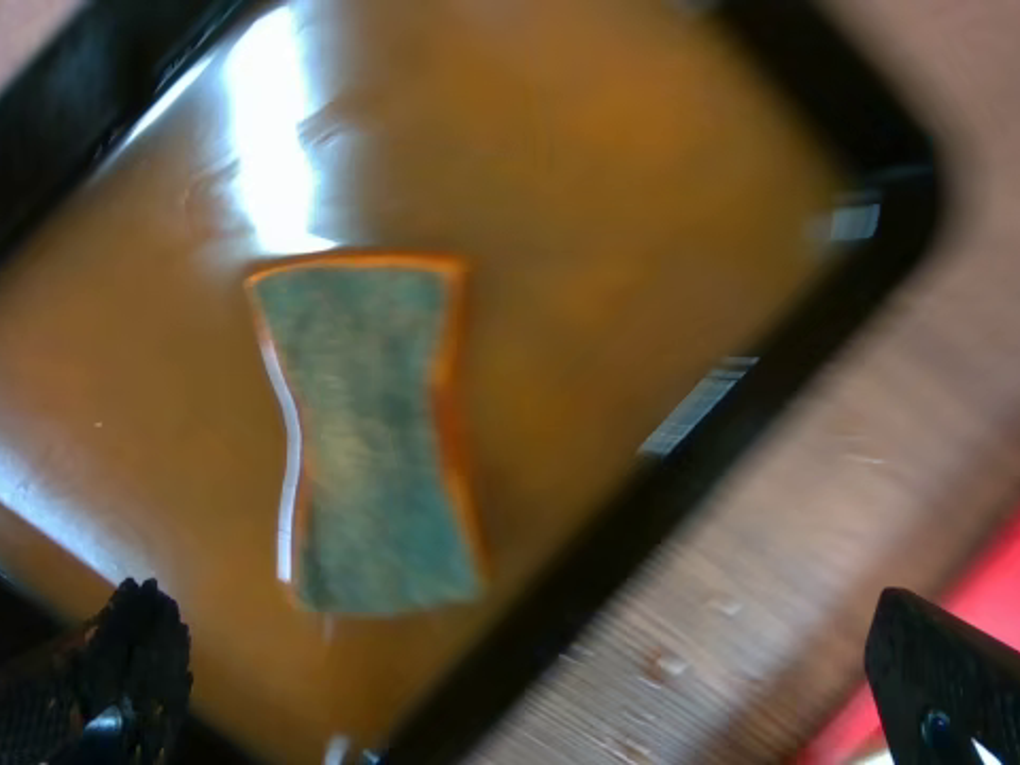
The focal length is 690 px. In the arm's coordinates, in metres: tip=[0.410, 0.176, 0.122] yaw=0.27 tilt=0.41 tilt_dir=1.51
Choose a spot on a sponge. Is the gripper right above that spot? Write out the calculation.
Sponge: pixel (366, 434)
Spot straight below the gripper: (466, 461)
Gap right in the image: about -0.032 m
Gap up in the image: about 0.010 m
Image right, in the arm's axes = (cos(yaw), sin(yaw)) = (cos(0.27), sin(0.27)) = (0.964, 0.267)
Image up, in the arm's axes = (-sin(yaw), cos(yaw)) = (-0.267, 0.964)
Move = gap right * image right + gap up * image up = -0.032 * (0.964, 0.267) + 0.010 * (-0.267, 0.964) = (-0.034, 0.001) m
New position = tip + move = (0.410, 0.176) + (-0.034, 0.001) = (0.376, 0.177) m
Distance to move = sqrt((-0.034)^2 + 0.001^2) = 0.034 m
Lined up (within 0.02 m)? 0.034 >= 0.02, so no
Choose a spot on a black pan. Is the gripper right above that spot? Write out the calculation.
Black pan: pixel (882, 202)
Spot straight below the gripper: (466, 461)
Gap right in the image: about 0.143 m
Gap up in the image: about 0.089 m
Image right, in the arm's axes = (cos(yaw), sin(yaw)) = (cos(0.27), sin(0.27)) = (0.964, 0.267)
Image up, in the arm's axes = (-sin(yaw), cos(yaw)) = (-0.267, 0.964)
Move = gap right * image right + gap up * image up = 0.143 * (0.964, 0.267) + 0.089 * (-0.267, 0.964) = (0.114, 0.124) m
New position = tip + move = (0.410, 0.176) + (0.114, 0.124) = (0.524, 0.300) m
Distance to move = sqrt(0.114^2 + 0.124^2) = 0.168 m
Lined up (within 0.02 m)? 0.168 >= 0.02, so no
